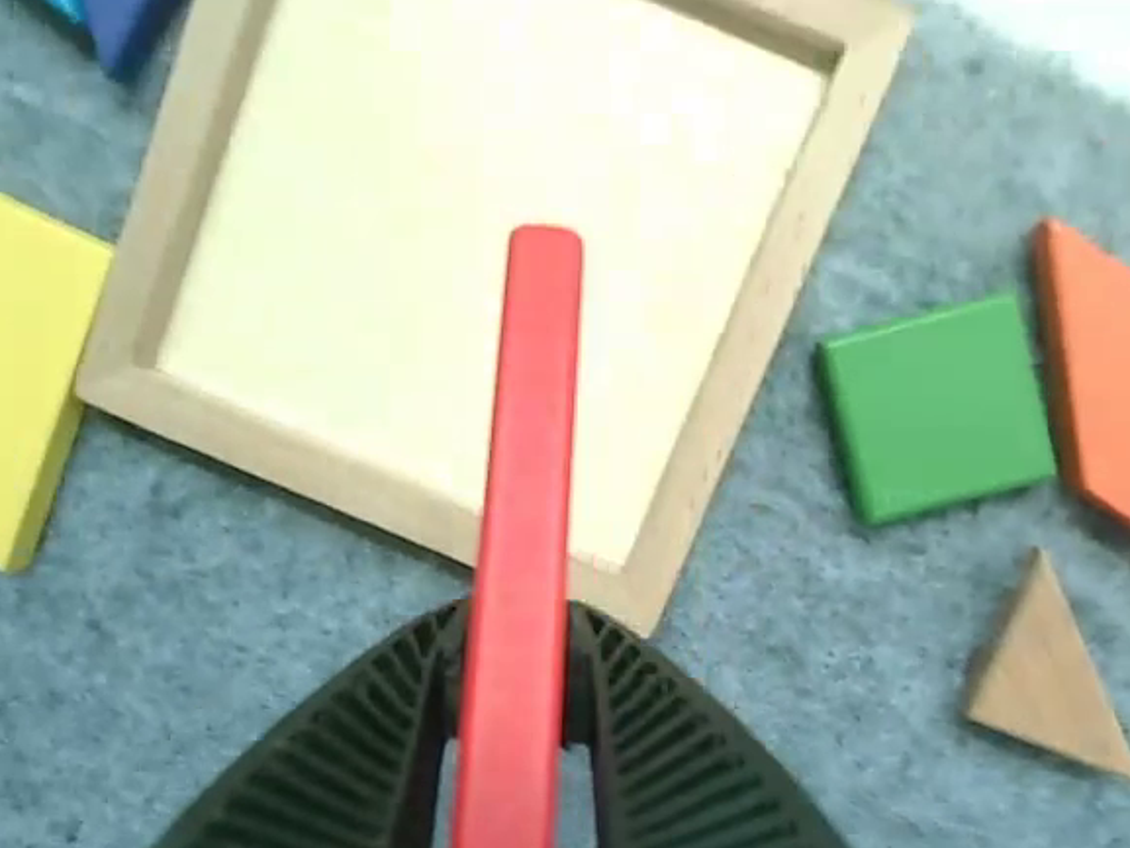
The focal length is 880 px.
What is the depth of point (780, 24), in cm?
16.1
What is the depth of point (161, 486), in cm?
18.6
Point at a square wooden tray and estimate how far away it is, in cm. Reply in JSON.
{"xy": [762, 361], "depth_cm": 16.7}
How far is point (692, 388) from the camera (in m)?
0.174
